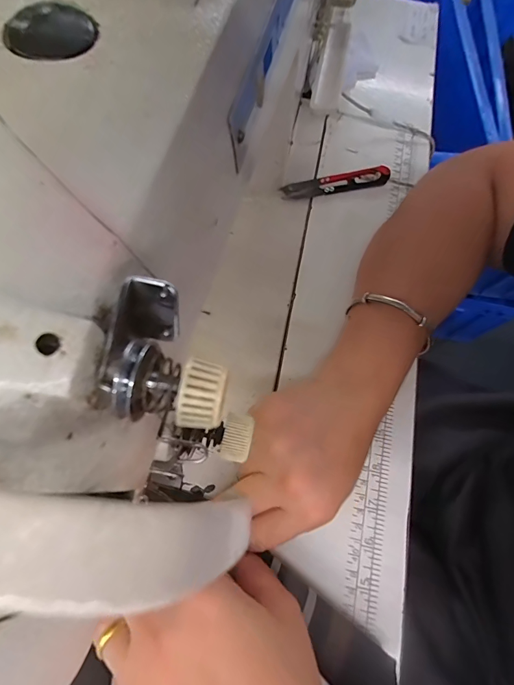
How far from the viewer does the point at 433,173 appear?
315mm

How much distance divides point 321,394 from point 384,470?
0.302 ft

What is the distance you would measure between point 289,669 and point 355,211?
0.34 metres

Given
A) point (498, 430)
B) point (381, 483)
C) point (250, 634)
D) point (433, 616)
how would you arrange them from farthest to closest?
point (498, 430), point (433, 616), point (381, 483), point (250, 634)

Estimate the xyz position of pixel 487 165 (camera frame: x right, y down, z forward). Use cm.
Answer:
(18.0, -13.8, 28.7)

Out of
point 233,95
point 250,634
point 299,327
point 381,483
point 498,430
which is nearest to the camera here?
point 233,95

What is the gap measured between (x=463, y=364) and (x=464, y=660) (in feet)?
3.12

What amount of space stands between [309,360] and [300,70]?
0.920 feet

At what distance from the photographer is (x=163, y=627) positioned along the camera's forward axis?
16.8 cm

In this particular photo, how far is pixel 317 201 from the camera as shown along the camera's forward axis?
352 millimetres

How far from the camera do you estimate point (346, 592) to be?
0.821 feet

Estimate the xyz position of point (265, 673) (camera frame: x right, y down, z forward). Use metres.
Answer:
(0.003, 0.142, 0.157)

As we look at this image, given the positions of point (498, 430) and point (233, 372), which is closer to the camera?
point (233, 372)

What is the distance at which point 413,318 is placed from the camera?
254mm

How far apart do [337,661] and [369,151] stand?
42.1cm

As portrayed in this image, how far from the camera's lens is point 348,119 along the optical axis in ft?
1.28

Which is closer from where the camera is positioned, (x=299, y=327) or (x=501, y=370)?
(x=299, y=327)

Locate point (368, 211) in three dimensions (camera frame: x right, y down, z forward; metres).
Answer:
(0.108, -0.126, 0.353)

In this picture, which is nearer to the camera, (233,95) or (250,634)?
(233,95)

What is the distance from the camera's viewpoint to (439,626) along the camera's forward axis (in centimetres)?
34.7

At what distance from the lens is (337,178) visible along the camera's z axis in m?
0.36

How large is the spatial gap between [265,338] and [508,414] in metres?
0.34

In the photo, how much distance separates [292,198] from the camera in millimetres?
354
